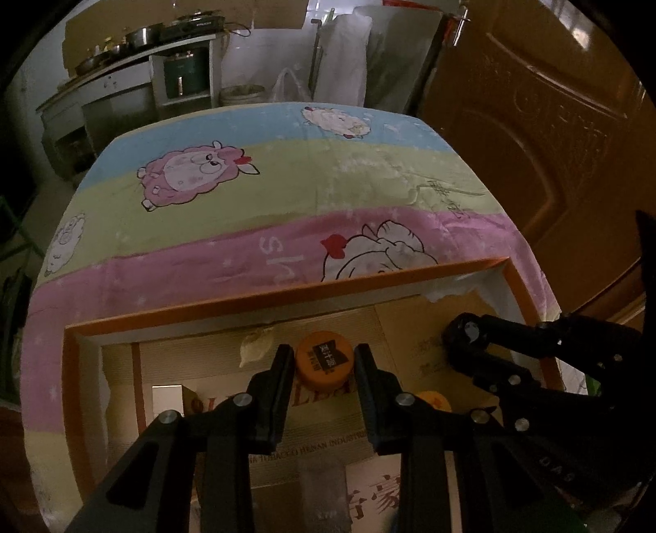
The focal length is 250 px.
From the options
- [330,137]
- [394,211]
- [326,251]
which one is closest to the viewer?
[326,251]

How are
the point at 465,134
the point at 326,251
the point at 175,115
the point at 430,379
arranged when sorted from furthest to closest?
the point at 175,115
the point at 465,134
the point at 326,251
the point at 430,379

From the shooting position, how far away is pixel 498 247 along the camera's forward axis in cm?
21.2

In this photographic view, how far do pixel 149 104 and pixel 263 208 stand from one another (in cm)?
163.0

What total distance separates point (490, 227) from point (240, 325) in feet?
0.85

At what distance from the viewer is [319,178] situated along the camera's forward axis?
0.693 feet

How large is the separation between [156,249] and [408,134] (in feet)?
1.16

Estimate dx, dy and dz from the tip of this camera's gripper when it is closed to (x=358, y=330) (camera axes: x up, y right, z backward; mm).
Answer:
(9, 19, -12)

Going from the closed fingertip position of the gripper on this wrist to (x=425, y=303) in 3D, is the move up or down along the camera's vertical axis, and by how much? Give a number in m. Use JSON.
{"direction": "up", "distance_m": 0.023}

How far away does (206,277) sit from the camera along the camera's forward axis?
0.15 meters

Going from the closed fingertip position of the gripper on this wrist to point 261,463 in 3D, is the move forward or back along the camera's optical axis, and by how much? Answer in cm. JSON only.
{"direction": "back", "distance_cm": 3.1}

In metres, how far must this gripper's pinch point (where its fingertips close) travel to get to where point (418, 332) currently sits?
0.06

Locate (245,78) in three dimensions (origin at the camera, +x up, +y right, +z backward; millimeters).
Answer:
(1390, -535, -1186)

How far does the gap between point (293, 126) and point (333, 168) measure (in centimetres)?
10.2

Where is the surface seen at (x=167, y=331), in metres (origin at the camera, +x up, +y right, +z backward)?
(-0.024, -0.084, -0.114)

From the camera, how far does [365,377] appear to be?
0.307ft

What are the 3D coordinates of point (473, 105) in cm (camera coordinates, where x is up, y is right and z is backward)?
(52.9, 43.3, -49.7)

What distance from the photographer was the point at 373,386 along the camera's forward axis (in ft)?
0.29

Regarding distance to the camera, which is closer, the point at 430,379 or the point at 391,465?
the point at 391,465

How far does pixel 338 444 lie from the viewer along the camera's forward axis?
0.11m

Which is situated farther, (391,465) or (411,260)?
(411,260)

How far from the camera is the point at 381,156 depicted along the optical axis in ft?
0.84

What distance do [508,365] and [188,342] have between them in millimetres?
173

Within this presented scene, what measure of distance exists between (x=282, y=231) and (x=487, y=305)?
165 mm

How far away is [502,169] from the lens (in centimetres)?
47.8

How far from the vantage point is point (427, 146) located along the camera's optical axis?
299 mm

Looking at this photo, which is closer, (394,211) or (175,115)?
(394,211)
